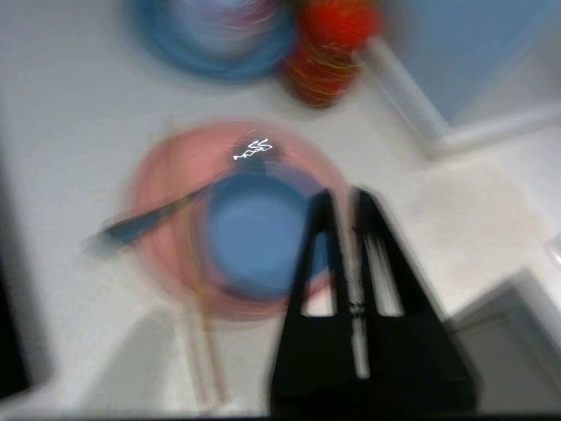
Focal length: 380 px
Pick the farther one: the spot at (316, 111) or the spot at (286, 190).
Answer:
spot at (316, 111)
